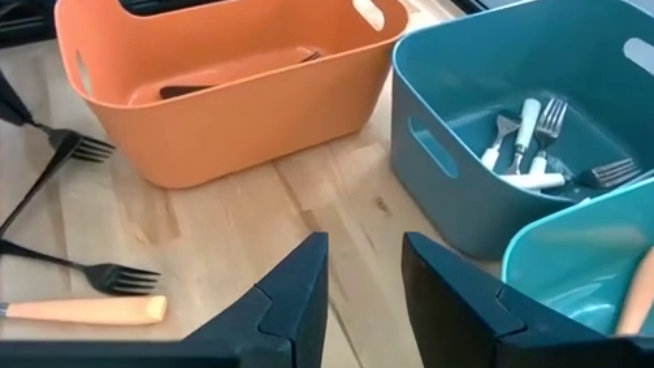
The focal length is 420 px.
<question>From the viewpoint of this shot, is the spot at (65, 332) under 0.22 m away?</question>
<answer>Nope</answer>
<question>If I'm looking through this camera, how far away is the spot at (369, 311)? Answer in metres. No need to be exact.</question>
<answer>0.33 m</answer>
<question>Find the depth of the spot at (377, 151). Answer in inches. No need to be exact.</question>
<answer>17 in</answer>
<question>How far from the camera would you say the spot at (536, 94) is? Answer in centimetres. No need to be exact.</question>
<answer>48 cm</answer>
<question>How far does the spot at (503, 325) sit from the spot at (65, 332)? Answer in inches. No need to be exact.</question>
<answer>13 in</answer>
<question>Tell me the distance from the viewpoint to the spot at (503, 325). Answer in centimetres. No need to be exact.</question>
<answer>6 cm</answer>
